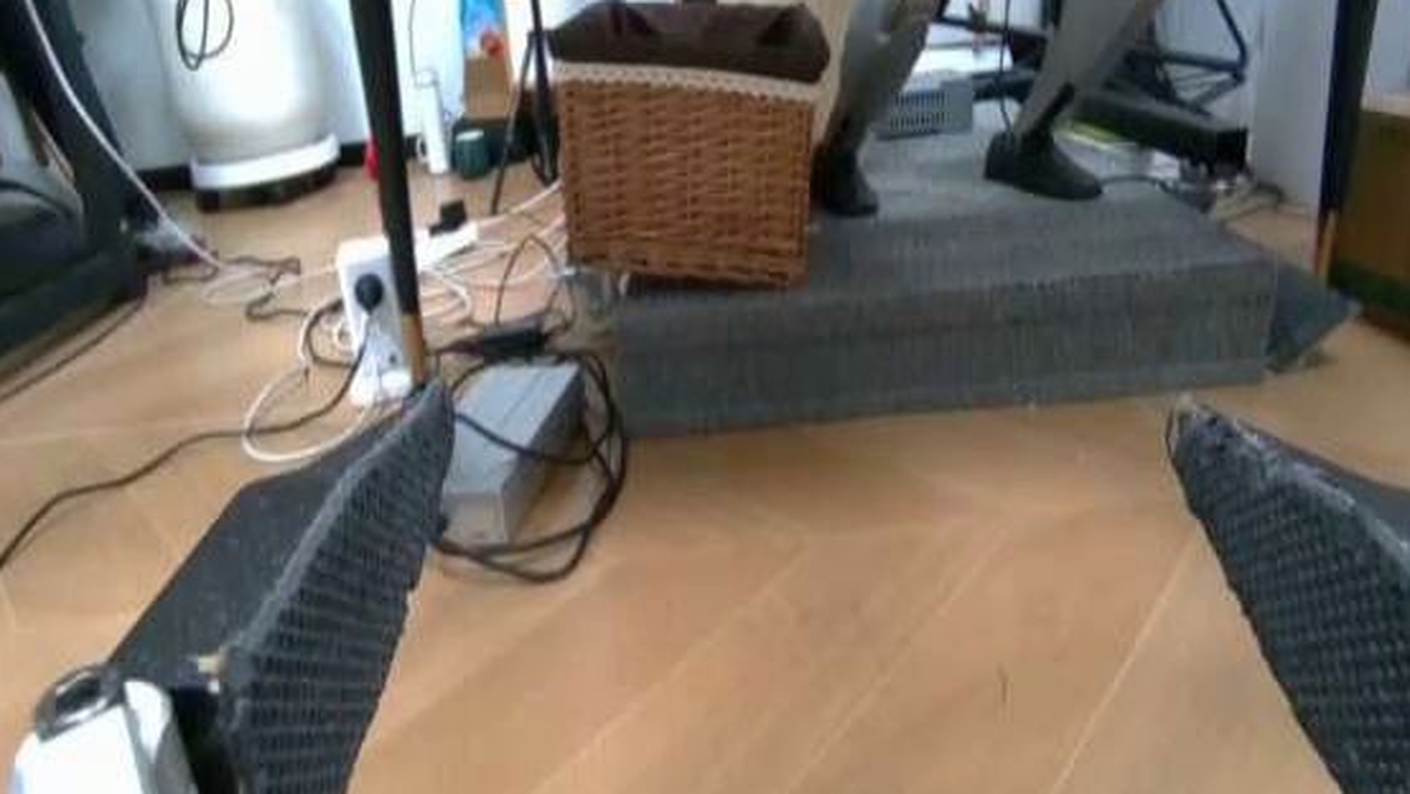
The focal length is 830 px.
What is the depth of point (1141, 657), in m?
0.640
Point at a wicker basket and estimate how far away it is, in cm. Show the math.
Location: (685, 161)
Endpoints: (561, 165), (807, 183)
Apparent size = √((807 - 561)² + (183 - 165)²) = 247 px
True size ≈ 28.9 cm
Depth = focal length · true size / apparent size = 830 · 28.9 / 247 = 97.1 cm
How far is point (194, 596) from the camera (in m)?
0.079
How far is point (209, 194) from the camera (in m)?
2.276
